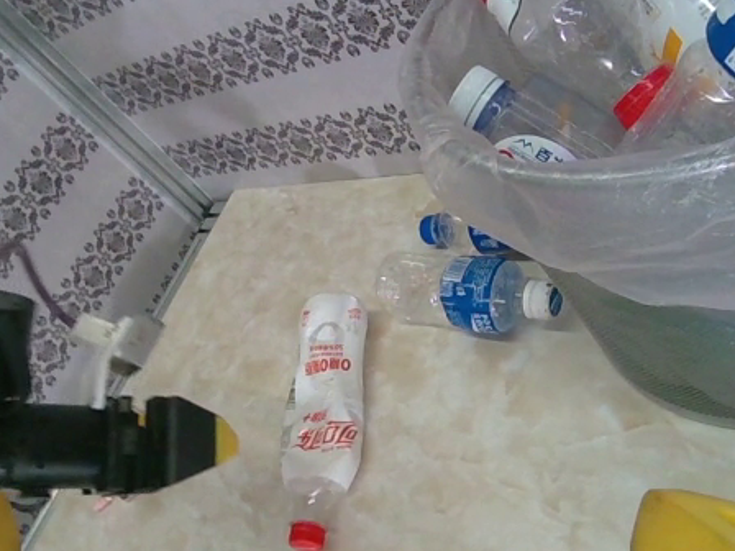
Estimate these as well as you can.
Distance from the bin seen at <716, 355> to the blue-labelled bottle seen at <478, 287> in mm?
200 mm

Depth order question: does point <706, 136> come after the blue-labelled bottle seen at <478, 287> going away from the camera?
no

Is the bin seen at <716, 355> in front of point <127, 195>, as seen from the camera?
yes

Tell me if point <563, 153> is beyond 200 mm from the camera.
yes

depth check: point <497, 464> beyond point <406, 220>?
no

